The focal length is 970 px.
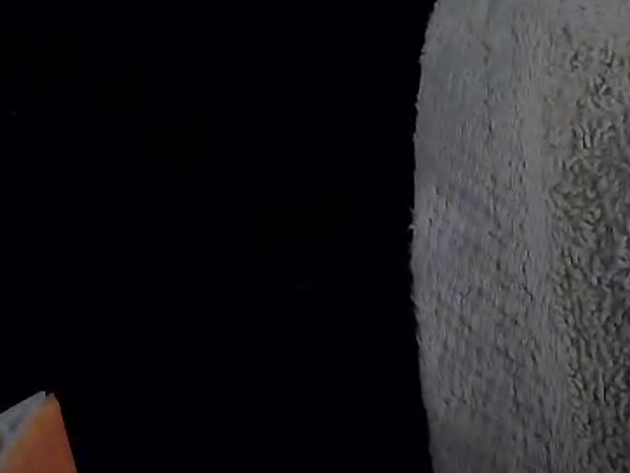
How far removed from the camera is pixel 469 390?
0.12 meters

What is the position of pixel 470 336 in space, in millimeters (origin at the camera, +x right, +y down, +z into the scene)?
(20, 13, 123)

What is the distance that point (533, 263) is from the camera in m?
0.12

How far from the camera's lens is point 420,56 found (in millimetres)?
136

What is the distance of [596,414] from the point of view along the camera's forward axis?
0.387 feet

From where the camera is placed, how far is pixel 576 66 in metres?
0.13

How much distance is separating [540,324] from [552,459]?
1.8 cm

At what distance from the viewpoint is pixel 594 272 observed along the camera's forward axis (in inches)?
4.88

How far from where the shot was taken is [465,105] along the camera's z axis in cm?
13.3

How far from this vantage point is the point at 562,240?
12.6 centimetres

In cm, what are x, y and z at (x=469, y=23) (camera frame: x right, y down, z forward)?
(2.2, -3.2, 13.7)

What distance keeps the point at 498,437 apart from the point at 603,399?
0.57 inches

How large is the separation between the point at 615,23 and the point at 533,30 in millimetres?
13

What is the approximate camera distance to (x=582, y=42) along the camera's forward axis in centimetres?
13.5

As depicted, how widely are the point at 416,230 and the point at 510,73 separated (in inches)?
1.07

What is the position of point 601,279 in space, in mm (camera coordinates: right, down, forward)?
(38, 6, 124)

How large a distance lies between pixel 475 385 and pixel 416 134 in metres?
0.04
